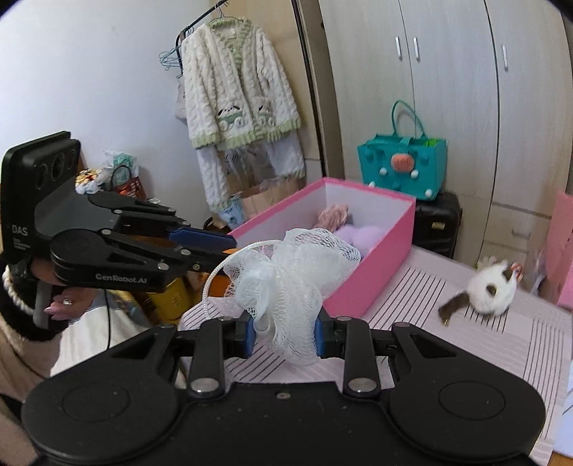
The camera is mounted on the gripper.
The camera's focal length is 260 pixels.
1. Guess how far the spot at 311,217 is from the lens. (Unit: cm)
I'd estimate 54.7 cm.
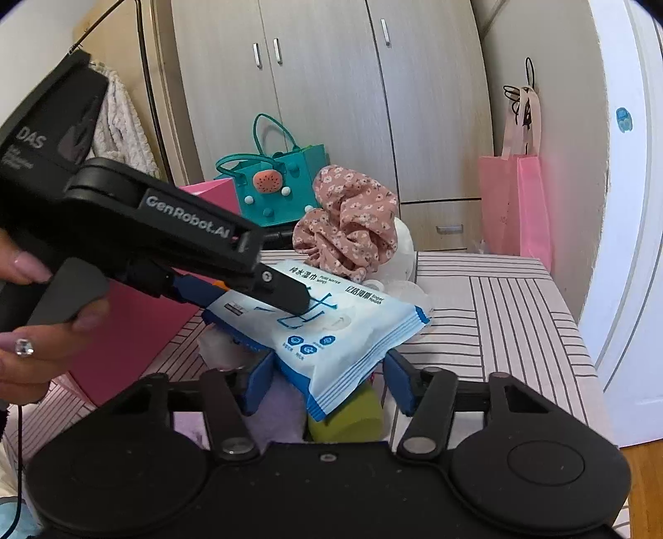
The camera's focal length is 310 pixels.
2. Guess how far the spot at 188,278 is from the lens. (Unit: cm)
I'd estimate 19.5 cm.
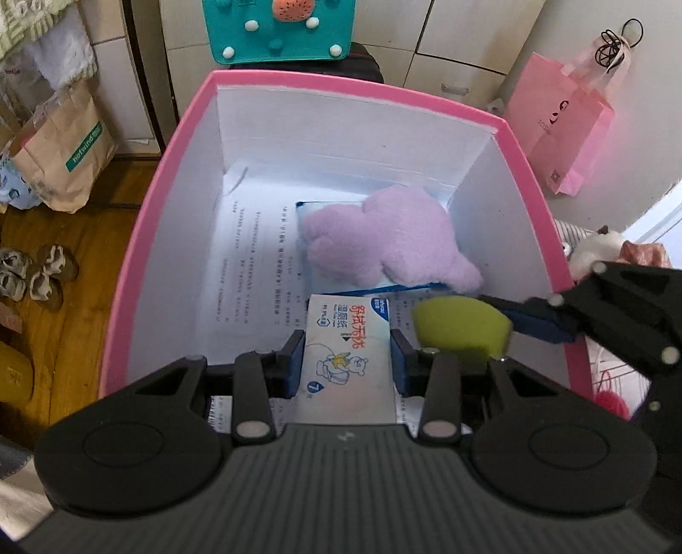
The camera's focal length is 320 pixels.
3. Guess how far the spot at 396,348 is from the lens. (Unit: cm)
I'd estimate 12.9 cm.
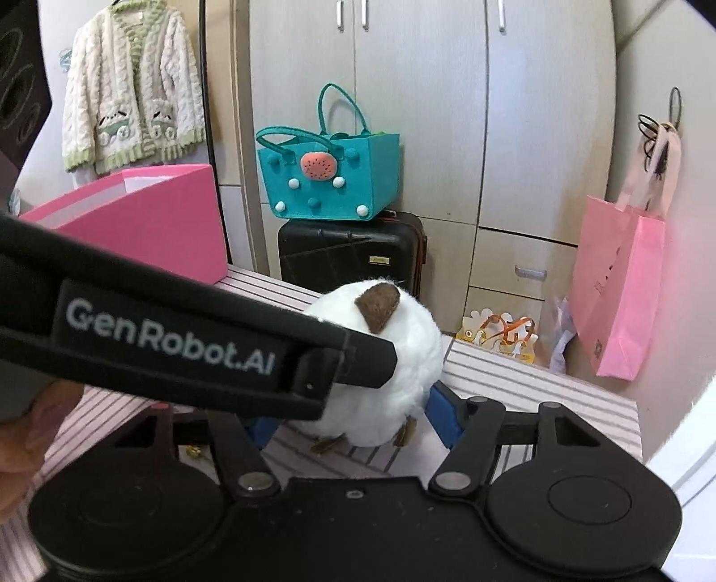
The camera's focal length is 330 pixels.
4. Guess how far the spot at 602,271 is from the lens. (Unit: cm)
I'd estimate 50.1 cm.
